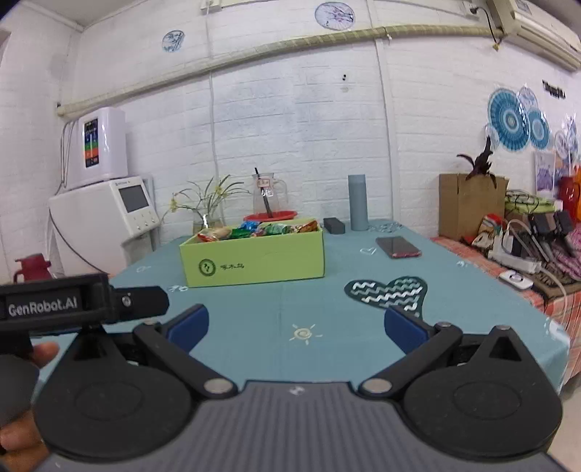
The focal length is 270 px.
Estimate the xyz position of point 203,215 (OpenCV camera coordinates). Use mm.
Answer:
(-336, -92, 909)

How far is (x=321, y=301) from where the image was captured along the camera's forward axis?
42.7 cm

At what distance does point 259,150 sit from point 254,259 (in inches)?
23.86

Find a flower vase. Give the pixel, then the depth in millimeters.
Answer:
(209,218), 912 millimeters

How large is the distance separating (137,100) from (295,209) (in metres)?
0.85

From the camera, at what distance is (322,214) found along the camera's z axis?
103.6 centimetres

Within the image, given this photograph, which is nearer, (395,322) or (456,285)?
(395,322)

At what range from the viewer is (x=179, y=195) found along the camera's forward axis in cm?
100.7

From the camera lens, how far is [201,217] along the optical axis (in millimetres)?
908

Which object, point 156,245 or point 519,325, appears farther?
point 156,245

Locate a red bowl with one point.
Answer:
(271, 216)

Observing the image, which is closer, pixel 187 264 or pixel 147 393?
pixel 147 393

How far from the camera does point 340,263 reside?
59.0 cm

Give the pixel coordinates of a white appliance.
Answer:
(105,214)

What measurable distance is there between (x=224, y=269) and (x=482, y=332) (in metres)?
0.45

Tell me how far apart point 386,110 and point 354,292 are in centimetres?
80.6

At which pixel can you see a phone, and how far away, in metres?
(398, 247), 0.637 metres

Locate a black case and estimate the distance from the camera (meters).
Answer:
(334, 225), 0.857 meters

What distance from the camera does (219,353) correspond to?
30.9 centimetres

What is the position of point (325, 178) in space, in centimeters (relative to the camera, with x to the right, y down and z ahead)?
(10.1, -23.7, 100.3)

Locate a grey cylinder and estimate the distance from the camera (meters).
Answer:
[358,207], 0.866 meters

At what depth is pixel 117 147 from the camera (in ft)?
2.67

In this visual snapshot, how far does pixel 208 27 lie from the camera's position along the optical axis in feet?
2.72
